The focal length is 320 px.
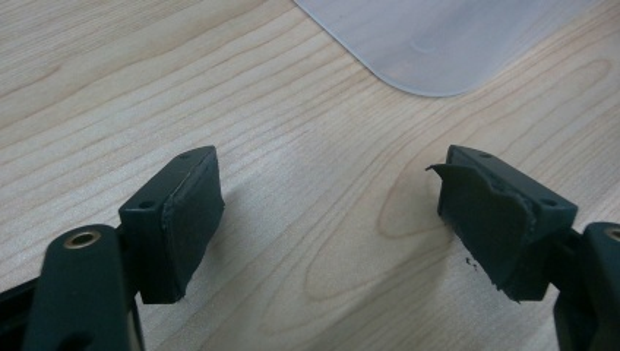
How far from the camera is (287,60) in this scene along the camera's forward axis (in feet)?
0.434

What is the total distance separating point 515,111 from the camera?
12.4 centimetres

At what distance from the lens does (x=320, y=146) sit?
0.381ft

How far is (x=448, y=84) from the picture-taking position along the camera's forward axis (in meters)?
0.128

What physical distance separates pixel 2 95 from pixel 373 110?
144 mm

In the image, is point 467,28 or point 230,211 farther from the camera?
point 467,28

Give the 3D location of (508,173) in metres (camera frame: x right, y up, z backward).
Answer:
(0.048, 0.001, -0.077)

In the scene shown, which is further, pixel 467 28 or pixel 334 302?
pixel 467 28

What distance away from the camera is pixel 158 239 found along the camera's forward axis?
0.214 feet

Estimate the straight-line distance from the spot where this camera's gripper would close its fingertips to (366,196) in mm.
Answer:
11

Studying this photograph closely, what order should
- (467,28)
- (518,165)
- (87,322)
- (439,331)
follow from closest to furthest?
(87,322)
(439,331)
(518,165)
(467,28)

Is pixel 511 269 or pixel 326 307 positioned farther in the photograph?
pixel 326 307

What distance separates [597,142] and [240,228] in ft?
0.445

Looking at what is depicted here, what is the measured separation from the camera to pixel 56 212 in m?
0.105

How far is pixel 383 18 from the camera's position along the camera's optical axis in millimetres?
143

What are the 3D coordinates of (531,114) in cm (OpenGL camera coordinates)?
(8.7, 2.4, -12.4)

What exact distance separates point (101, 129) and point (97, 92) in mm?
18

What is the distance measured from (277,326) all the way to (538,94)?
133 mm

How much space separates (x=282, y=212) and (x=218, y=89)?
0.057m

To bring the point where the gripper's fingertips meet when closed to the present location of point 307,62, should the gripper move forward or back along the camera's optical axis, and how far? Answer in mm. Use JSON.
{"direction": "forward", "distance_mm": 21}

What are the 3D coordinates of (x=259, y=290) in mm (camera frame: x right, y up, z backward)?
(-15, -35, -96)

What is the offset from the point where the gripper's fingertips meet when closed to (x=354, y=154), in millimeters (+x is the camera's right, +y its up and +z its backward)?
(6, 10, -4)

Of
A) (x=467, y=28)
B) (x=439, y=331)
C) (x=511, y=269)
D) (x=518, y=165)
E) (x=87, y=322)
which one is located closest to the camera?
(x=87, y=322)

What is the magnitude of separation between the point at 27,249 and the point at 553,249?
145 mm

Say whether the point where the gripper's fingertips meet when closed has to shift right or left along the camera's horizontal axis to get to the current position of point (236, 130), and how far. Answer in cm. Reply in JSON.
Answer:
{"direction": "left", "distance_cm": 3.7}

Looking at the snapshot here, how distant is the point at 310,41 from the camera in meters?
0.137

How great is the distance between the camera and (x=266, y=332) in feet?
0.300
